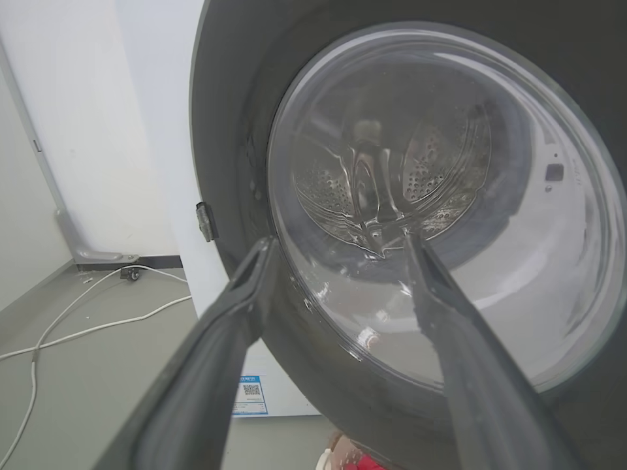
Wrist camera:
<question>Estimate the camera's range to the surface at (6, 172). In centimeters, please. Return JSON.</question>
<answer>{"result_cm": 94.5}</answer>
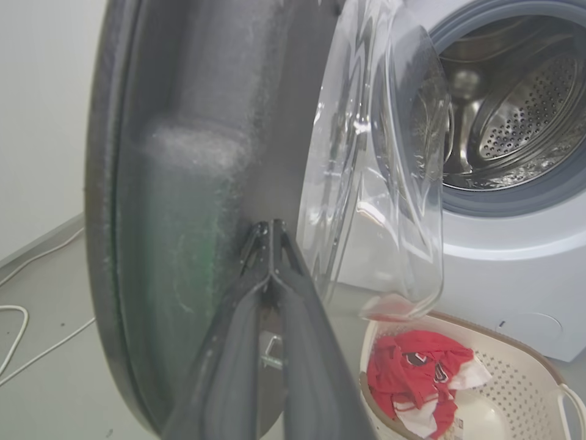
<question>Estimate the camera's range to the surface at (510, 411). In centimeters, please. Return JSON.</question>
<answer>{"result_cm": 54.8}</answer>
